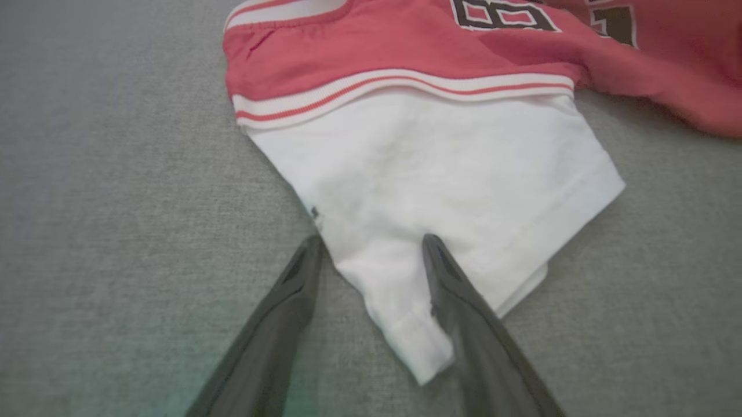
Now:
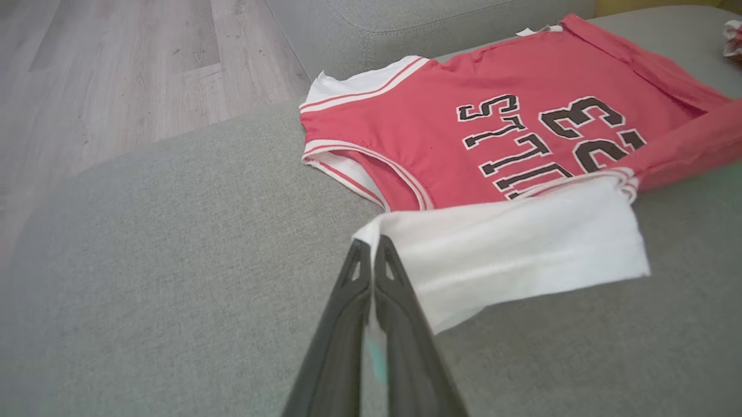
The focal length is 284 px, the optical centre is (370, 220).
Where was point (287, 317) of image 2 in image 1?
[143, 80]
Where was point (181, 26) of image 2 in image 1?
out of view
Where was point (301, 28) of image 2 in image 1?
out of view
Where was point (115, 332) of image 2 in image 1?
out of view
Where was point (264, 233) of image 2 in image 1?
[180, 17]
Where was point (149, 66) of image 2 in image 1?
out of view
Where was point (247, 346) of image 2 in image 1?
[76, 92]
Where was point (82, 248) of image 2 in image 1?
out of view
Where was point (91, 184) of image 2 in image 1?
out of view
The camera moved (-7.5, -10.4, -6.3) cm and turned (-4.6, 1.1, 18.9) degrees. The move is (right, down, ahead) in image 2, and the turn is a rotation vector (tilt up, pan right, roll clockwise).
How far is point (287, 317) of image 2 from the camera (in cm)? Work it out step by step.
In image 1: (143, 80)
Lens distortion: too large to triangulate
Estimated depth ≈ 19.0 cm
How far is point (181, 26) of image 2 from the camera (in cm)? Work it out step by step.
In image 1: out of view, so can't triangulate
Estimated depth ≈ 106.7 cm
